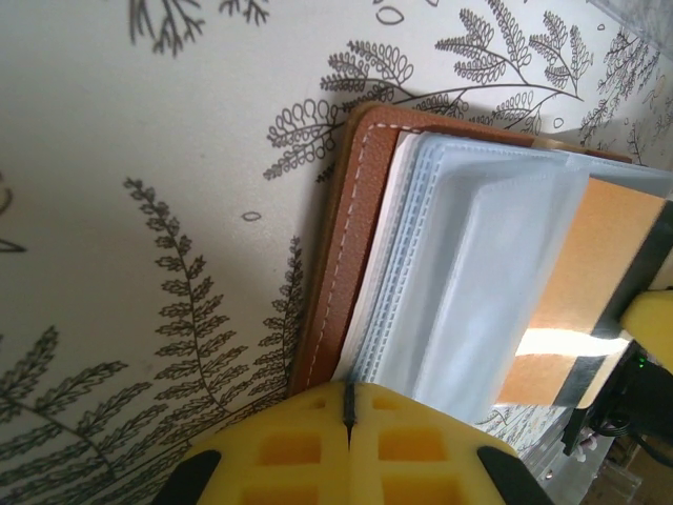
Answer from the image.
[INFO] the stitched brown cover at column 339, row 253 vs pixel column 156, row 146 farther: The stitched brown cover at column 339, row 253
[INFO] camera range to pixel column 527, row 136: 9.7 centimeters
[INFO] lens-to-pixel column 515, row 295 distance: 11.7 centimeters
